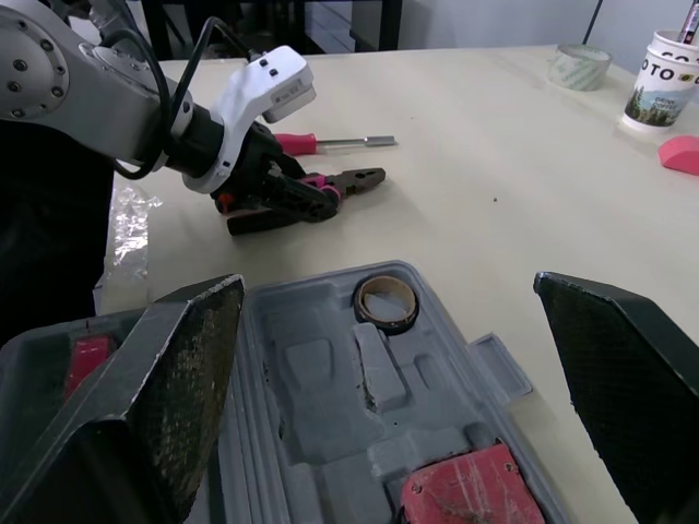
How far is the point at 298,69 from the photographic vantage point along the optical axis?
28.5 cm

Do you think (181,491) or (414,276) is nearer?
(181,491)

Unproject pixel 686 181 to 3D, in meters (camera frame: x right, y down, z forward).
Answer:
(0.351, -0.079, 0.433)

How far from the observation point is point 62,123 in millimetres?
237

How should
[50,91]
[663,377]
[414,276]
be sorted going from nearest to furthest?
[663,377] → [50,91] → [414,276]

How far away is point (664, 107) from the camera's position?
1.571 feet

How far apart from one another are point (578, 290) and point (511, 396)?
6.44 inches

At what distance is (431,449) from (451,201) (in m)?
0.233

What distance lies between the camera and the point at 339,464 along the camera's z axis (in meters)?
0.208

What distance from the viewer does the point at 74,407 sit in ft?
0.183

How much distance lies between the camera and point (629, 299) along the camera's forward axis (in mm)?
74

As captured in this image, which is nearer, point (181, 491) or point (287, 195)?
point (181, 491)

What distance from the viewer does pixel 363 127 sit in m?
0.485

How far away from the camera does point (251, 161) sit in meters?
0.308

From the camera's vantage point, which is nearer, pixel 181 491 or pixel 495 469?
pixel 181 491

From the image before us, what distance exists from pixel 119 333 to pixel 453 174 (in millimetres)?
317

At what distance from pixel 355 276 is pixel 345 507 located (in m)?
0.141

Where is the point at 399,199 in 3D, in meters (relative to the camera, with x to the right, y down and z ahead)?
(0.047, -0.054, 0.383)

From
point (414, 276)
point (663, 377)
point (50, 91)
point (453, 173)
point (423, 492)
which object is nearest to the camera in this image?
point (663, 377)

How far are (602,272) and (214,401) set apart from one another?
12.84 inches

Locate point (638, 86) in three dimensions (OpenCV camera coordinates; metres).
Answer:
(0.345, -0.203, 0.497)

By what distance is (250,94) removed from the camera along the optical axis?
0.288 meters

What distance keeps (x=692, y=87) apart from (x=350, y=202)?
40.8 cm
